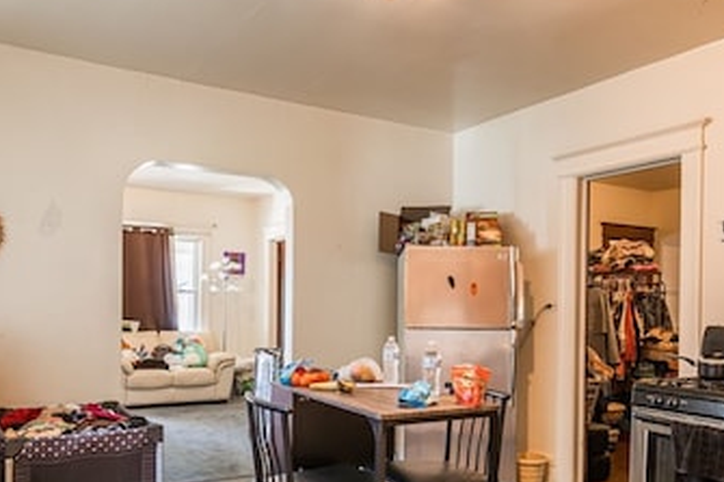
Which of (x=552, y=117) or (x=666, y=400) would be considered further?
(x=552, y=117)

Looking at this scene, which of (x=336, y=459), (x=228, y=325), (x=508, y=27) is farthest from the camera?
(x=228, y=325)

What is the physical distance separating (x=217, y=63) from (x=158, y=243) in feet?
16.5

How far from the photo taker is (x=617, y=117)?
4.11 metres

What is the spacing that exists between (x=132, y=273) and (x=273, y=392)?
6.39m

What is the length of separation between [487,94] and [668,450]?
2.59 meters

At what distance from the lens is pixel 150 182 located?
27.4 feet

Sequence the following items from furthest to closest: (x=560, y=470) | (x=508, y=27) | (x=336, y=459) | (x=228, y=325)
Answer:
(x=228, y=325), (x=560, y=470), (x=508, y=27), (x=336, y=459)

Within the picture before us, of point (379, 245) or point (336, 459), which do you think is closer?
point (336, 459)

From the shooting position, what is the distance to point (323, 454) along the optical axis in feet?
8.33

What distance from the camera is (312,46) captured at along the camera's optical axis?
3.77 m

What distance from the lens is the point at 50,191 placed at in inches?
154

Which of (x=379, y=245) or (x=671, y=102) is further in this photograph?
(x=379, y=245)

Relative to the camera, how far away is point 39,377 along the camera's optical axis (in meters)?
3.76

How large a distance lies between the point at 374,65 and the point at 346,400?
246cm

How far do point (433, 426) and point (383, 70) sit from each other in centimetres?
230

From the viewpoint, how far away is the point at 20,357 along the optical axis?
372cm

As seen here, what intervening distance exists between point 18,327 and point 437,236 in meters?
2.72

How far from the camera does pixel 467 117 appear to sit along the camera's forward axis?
16.6 feet

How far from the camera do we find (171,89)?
435cm

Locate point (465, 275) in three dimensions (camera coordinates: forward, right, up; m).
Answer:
(4.35, 0.70, -0.25)

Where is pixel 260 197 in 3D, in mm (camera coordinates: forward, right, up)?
(9353, -1430, 570)

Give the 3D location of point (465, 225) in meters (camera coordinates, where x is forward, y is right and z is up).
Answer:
(4.59, 0.73, 0.09)
